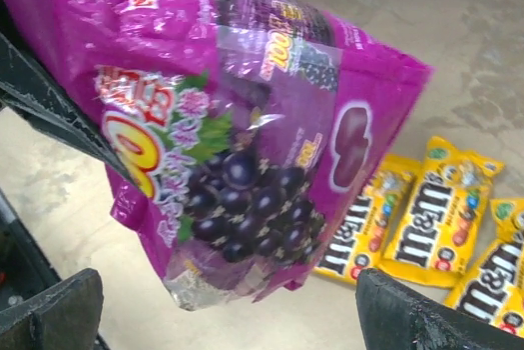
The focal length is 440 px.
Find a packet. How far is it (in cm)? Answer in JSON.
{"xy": [432, 245], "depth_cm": 34.1}
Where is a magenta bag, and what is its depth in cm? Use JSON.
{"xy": [248, 98], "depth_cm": 15.3}
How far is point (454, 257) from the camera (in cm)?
33.4
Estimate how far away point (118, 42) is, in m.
0.142
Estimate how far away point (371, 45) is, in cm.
17.3
